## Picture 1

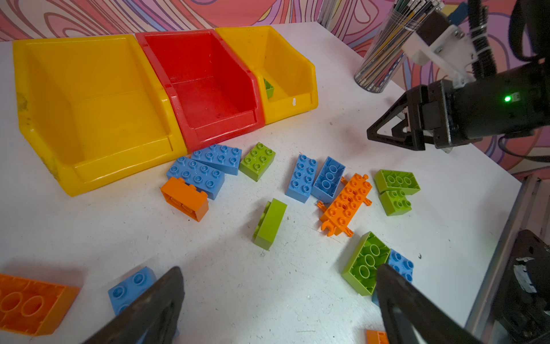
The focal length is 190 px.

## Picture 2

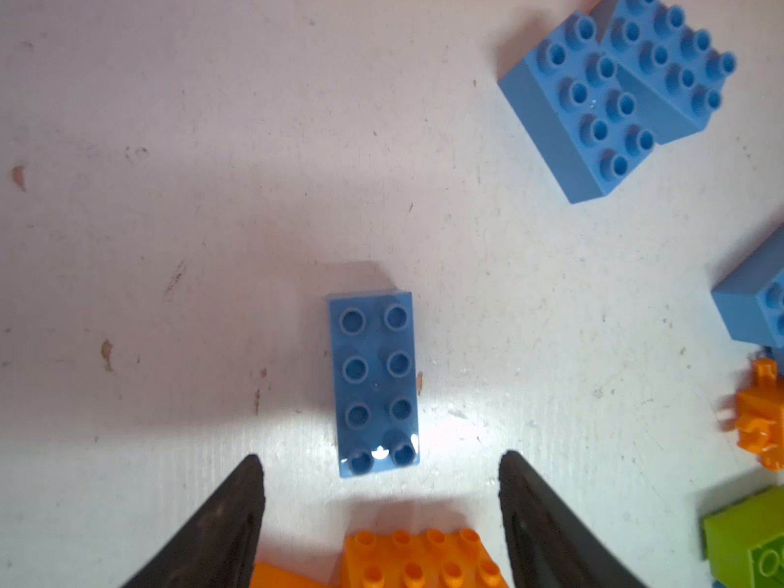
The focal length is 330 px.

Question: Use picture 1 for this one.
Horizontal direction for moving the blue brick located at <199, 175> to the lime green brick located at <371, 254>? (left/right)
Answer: Right.

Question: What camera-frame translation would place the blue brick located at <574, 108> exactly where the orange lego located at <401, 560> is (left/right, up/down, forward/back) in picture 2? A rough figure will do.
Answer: Left by 7 centimetres, down by 17 centimetres, forward by 1 centimetre.

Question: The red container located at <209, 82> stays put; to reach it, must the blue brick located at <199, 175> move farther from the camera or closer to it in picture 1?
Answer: Farther.

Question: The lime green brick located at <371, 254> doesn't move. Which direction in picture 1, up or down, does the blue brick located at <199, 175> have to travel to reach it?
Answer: Down.

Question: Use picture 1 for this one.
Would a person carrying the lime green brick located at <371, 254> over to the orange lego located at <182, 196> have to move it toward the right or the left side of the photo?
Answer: Left.

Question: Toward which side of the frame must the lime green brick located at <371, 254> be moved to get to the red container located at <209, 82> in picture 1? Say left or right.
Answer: Left.

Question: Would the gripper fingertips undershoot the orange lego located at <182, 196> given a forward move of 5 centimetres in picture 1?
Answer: Yes.

